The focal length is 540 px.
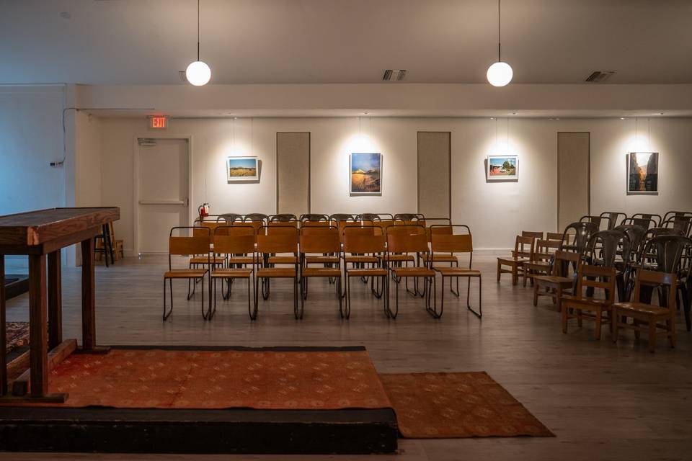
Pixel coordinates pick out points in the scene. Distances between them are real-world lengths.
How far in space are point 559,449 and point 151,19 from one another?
8.55 metres

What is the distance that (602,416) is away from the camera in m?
3.46

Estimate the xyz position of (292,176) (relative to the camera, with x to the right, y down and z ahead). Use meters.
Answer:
(-1.25, -1.25, 12.53)

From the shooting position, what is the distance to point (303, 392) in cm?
343

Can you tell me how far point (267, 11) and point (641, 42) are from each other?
22.1 ft

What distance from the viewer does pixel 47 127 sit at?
11.1 metres

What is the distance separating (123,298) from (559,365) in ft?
18.7

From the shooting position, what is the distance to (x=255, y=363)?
4.02m

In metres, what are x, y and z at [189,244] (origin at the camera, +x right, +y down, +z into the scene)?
(-1.90, 0.17, 6.57)

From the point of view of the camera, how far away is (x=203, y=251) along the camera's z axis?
6570mm

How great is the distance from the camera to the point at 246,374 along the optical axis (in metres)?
3.78

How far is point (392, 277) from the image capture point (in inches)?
364

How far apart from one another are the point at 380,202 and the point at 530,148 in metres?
3.75

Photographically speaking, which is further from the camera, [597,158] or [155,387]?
[597,158]

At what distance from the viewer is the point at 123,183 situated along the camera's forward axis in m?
12.5

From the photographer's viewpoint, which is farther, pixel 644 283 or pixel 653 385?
pixel 644 283

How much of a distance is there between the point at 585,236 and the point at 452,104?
4.91m

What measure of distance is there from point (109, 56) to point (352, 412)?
9279 mm

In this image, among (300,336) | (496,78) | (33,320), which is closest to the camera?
(33,320)

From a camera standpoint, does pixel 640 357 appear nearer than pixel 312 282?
Yes

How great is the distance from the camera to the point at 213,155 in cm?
1250

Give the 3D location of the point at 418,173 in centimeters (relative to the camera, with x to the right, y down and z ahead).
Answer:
(169, -134, 1262)

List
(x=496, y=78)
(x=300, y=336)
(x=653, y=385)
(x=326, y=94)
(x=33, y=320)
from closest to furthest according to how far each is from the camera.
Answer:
1. (x=33, y=320)
2. (x=653, y=385)
3. (x=300, y=336)
4. (x=496, y=78)
5. (x=326, y=94)
